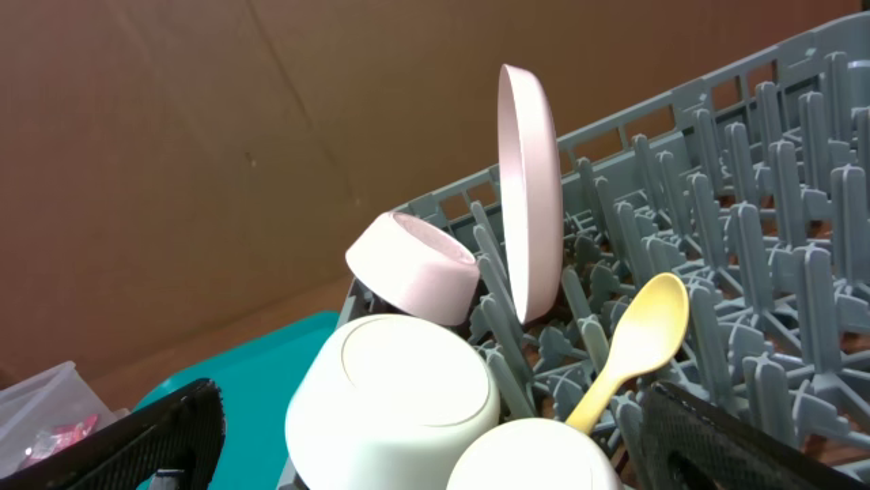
What's the distance to the round pale plate located at column 526, row 134 from the camera position?

approximately 247 mm

Operator question: how far should I jog the arm left/right and up/down to center on the round pale plate located at column 526, row 134?

53 mm right, 24 mm up

The gripper needs to line up with the grey dish rack located at column 704, row 232; what side-to-side move does that take?

194 mm right

